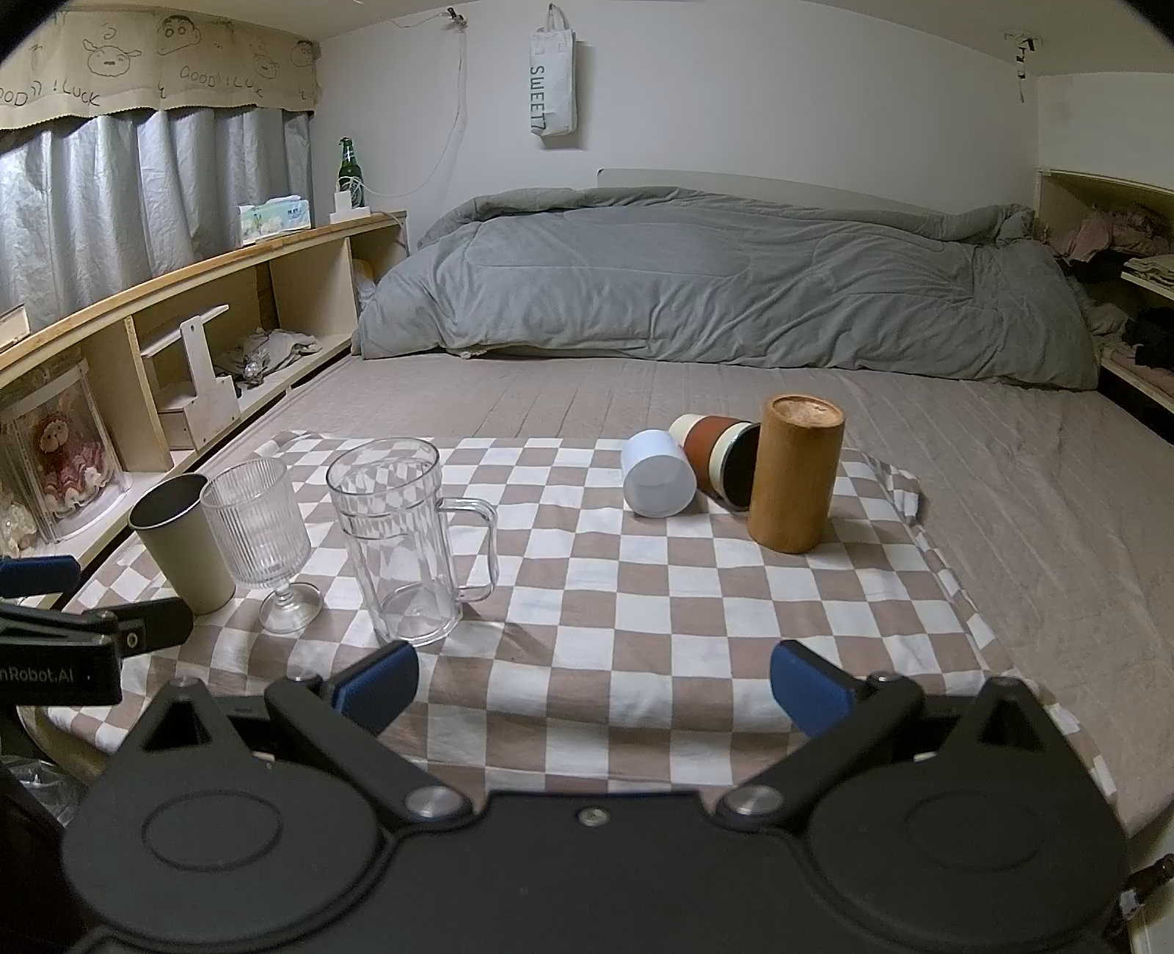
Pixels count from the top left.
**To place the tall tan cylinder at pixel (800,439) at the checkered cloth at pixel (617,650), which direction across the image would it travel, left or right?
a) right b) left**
b

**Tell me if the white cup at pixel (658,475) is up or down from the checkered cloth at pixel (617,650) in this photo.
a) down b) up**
b

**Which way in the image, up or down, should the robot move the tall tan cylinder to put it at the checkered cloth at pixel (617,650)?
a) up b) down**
b

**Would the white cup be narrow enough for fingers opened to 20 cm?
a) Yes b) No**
a

